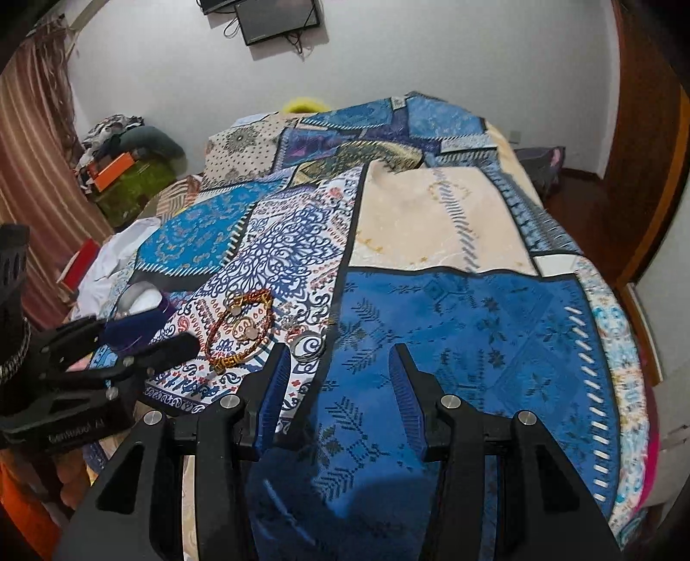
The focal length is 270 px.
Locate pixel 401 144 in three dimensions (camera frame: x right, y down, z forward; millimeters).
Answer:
(131, -281, 468)

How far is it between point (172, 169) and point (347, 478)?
6.686 feet

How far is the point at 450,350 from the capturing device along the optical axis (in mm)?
138

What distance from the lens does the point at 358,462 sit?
0.320 feet

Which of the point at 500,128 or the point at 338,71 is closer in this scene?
the point at 338,71

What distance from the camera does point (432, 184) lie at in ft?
0.989

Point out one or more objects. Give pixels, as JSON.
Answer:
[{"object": "silver ring", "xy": [307, 345]}]

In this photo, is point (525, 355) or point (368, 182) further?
point (368, 182)

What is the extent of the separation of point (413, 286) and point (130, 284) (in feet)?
1.288

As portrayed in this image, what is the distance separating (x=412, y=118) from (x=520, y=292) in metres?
0.607

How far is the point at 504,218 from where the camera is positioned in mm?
227

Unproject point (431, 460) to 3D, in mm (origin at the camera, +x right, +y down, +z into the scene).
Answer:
(28, 51, 62)

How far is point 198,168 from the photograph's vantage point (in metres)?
1.545

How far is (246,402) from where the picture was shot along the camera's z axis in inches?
3.04

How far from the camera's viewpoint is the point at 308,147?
610 millimetres

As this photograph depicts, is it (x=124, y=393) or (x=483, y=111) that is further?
(x=483, y=111)

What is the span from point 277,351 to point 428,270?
0.129 metres

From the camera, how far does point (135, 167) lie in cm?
116.1
